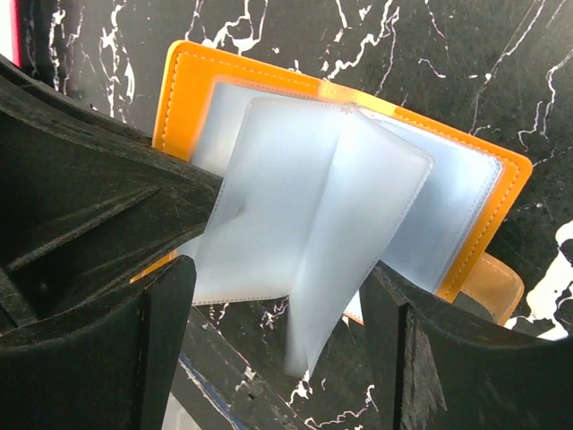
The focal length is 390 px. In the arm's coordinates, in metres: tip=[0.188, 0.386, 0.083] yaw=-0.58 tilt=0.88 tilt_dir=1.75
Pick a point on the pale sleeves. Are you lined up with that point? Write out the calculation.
Pale sleeves: pixel (317, 198)
Spot straight below the gripper: (292, 256)
Error right in the image ≈ 0.010 m
Error up in the image ≈ 0.025 m
Image right, in the arm's axes = (cos(yaw), sin(yaw)) = (cos(-0.58), sin(-0.58)) = (0.836, -0.548)
Image up, in the arm's axes = (-sin(yaw), cos(yaw)) = (0.548, 0.836)
Move = error right × image right + error up × image up = 0.010 × (0.836, -0.548) + 0.025 × (0.548, 0.836) = (0.022, 0.015) m
New position = tip + move = (0.188, 0.386) + (0.022, 0.015) = (0.210, 0.401) m
Distance to move = √(0.022² + 0.015²) = 0.027 m
Lined up (within 0.02 m)? 0.027 ≥ 0.02, so no
